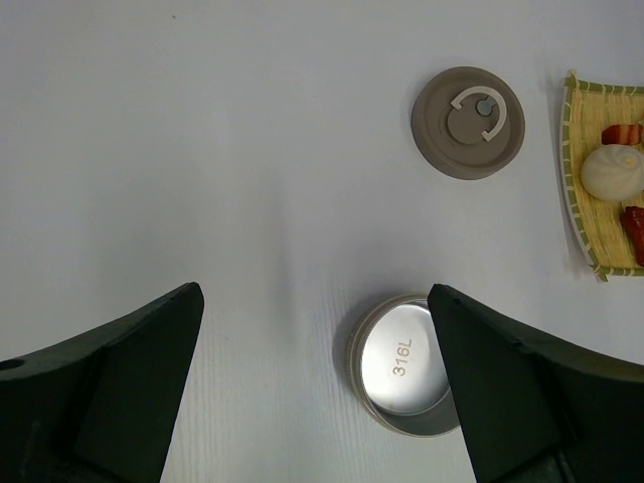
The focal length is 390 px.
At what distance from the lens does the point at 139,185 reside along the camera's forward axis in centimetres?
35.1

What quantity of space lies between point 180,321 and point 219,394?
238mm

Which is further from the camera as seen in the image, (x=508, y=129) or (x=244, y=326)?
(x=508, y=129)

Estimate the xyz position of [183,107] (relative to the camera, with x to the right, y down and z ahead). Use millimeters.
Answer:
(-131, -130, 366)

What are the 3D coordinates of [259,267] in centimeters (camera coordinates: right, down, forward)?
(-5.8, 2.0, 35.5)

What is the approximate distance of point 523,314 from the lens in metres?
0.385

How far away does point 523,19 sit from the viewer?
43.3cm

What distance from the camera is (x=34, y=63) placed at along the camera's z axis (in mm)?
354

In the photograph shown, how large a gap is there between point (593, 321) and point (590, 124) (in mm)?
210

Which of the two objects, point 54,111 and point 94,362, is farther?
point 54,111

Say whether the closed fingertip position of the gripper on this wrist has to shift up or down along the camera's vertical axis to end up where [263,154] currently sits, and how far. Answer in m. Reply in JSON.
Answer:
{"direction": "up", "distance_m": 0.105}

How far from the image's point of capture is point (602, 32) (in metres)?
0.446

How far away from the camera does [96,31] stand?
0.365 meters

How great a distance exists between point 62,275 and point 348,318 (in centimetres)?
25.0

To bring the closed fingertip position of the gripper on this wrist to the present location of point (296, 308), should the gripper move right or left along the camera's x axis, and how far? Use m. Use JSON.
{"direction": "left", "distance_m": 0.023}

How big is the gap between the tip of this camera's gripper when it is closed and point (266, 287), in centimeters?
21.1

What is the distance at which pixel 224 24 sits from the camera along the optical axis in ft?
1.259

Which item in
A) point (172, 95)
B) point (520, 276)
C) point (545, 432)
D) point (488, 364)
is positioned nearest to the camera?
point (545, 432)

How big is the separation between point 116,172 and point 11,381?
1.093ft

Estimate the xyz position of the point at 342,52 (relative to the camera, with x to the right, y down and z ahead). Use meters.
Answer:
(0.019, -0.195, 0.396)

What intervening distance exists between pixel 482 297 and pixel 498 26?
298 millimetres

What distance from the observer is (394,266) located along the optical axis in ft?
1.226

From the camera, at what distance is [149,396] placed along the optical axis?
0.103 meters

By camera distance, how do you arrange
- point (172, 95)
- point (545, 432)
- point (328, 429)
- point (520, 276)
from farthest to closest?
point (520, 276)
point (172, 95)
point (328, 429)
point (545, 432)

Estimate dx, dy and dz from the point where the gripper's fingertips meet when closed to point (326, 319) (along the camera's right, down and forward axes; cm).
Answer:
(0.5, 4.8, 20.8)

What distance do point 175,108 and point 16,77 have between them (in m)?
0.140

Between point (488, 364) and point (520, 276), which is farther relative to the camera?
point (520, 276)
